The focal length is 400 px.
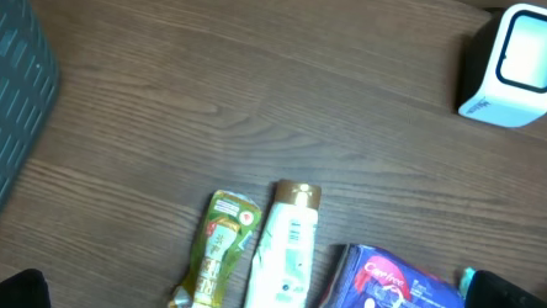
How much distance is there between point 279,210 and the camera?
0.422 meters

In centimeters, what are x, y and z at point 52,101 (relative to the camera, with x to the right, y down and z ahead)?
(-24.1, -5.7, 42.1)

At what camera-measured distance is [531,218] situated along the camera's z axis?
510 mm

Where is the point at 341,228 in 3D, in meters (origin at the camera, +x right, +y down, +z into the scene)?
(0.078, 0.086, 0.467)

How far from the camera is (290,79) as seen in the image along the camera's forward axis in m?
0.496

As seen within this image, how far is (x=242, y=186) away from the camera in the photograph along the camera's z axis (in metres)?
0.458

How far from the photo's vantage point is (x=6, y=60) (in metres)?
0.294

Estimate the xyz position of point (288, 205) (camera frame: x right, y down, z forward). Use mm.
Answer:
(16, 53, 420)

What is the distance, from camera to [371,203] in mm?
479

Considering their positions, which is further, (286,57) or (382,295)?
(286,57)

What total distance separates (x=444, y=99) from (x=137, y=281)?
1.416ft

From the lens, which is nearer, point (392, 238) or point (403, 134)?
point (392, 238)

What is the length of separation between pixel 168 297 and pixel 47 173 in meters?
0.189

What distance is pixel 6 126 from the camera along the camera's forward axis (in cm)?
33.9

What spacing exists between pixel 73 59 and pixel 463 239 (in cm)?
51.0

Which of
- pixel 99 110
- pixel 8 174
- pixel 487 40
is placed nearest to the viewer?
pixel 8 174

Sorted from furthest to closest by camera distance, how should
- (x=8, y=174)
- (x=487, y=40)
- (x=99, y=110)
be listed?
(x=487, y=40) > (x=99, y=110) > (x=8, y=174)

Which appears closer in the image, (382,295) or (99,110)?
(382,295)

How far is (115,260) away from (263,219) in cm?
16.6

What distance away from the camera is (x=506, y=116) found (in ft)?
1.650

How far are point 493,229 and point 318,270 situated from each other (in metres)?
0.224

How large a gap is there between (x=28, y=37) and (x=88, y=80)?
13.8 centimetres

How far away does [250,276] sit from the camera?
422 mm
